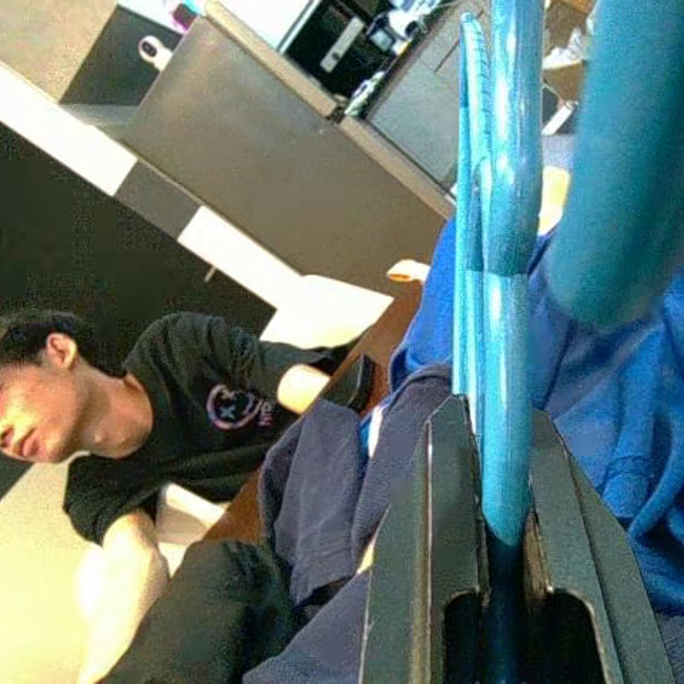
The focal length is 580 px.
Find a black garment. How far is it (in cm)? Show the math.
Location: (210, 376)
Edges: (91, 539), (251, 335)
Apparent size = sqrt((251 - 91)**2 + (539 - 335)**2) = 259 px
Real size ~ 37.1 cm
Depth = focal length * real size / apparent size = 580 * 37.1 / 259 = 83.1 cm
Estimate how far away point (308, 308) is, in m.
1.134
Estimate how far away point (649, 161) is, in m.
0.065
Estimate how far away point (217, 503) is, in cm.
88.4
